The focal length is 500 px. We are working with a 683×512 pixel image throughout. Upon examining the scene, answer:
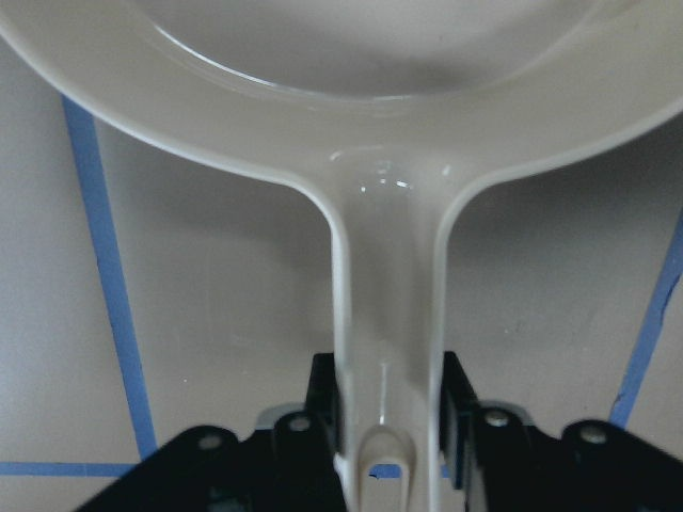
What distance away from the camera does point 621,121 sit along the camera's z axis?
0.131 meters

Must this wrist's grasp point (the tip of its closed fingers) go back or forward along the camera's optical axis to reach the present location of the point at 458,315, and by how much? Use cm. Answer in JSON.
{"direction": "forward", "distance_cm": 6.2}

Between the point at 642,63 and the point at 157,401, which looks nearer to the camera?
the point at 642,63

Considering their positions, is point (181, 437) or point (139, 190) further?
point (139, 190)

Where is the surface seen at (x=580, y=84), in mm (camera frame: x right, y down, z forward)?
(72, -54, 157)

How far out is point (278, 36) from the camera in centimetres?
16.7

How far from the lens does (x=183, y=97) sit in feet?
0.499

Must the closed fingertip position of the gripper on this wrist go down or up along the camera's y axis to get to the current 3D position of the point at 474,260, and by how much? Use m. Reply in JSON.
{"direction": "up", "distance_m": 0.036}

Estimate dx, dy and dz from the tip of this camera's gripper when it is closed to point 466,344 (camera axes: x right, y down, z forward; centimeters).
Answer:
(4.2, 0.2, 6.9)

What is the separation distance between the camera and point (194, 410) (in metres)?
0.242

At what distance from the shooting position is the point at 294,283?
0.695 ft

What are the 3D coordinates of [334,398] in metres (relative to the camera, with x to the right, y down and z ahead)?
(-0.004, 0.038, 0.132)

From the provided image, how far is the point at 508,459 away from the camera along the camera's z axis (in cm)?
9.0

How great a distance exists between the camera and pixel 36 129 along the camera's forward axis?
0.596 ft

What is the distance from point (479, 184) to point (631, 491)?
0.080 m

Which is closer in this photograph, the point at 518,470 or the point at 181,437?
the point at 518,470

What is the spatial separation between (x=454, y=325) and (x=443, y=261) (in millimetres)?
79

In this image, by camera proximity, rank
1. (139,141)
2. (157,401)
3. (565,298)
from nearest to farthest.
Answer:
(139,141) < (565,298) < (157,401)

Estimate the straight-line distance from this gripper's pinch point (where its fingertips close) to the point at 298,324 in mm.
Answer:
71

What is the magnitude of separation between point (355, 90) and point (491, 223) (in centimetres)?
7.6

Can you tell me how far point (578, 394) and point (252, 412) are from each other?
0.160 metres

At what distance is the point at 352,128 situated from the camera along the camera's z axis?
0.167 metres

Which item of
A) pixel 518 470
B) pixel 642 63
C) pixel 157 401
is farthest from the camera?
pixel 157 401

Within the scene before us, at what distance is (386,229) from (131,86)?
85mm

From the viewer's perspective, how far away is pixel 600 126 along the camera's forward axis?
0.437 ft

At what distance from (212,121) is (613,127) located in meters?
0.112

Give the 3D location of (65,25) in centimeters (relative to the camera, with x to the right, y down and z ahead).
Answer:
(-7.8, -6.3, 13.6)
